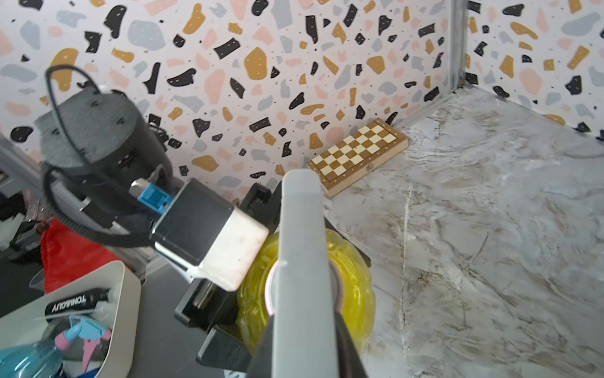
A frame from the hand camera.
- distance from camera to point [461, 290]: 50 cm.
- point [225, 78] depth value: 62 cm.
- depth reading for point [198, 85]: 61 cm.
